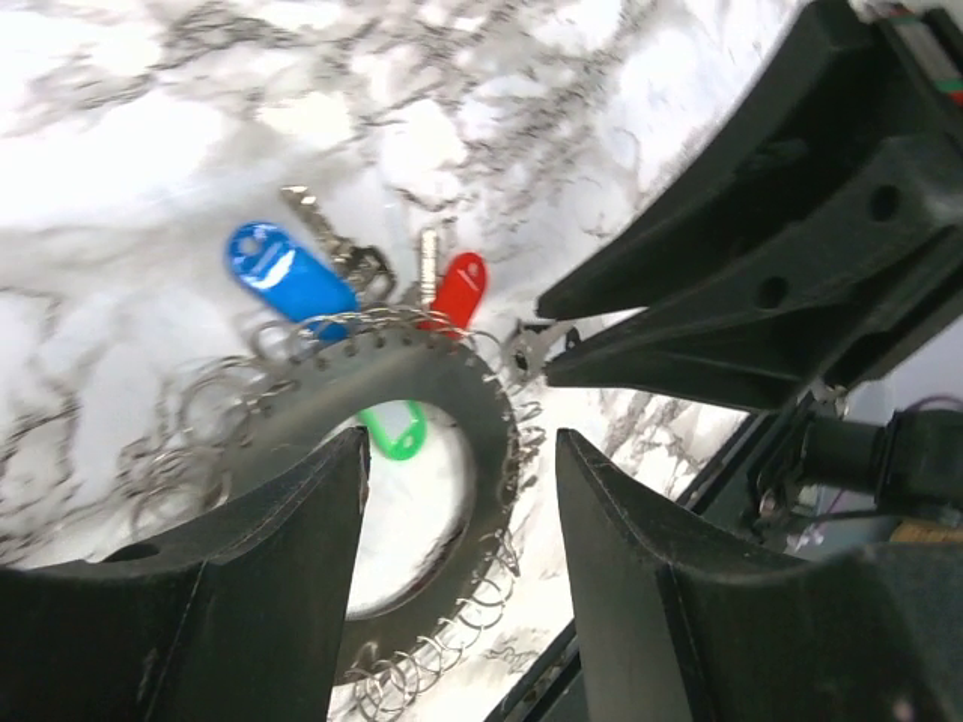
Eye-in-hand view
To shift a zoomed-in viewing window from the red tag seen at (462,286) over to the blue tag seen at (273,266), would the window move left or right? Left
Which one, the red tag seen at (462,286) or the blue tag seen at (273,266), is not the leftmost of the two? The red tag
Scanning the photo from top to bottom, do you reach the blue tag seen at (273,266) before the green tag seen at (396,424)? Yes
